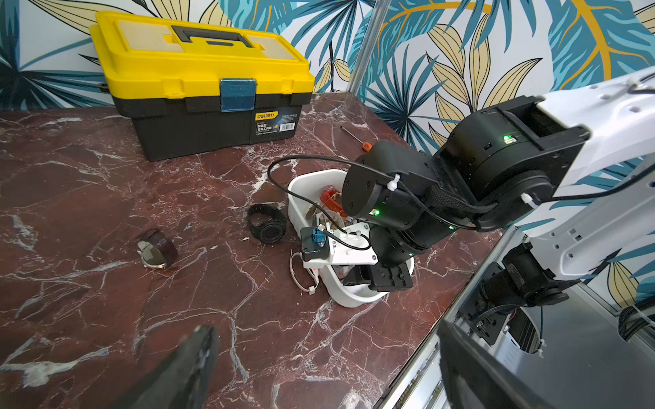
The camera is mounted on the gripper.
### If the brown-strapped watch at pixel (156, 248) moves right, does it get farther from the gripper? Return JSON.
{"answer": false}

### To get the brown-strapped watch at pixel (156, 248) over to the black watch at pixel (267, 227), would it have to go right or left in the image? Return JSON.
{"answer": "right"}

